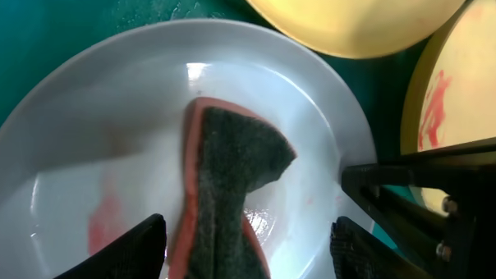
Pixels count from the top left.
[request] Suppose the picture is rotated 270 degrees clockwise. Is the plate at (83, 154) then in the top or bottom half?
[reply] bottom
[request] If each half of the frame held a separate inventory, which half's inventory, left or right, would contain the plate at (83, 154)?
[reply] left
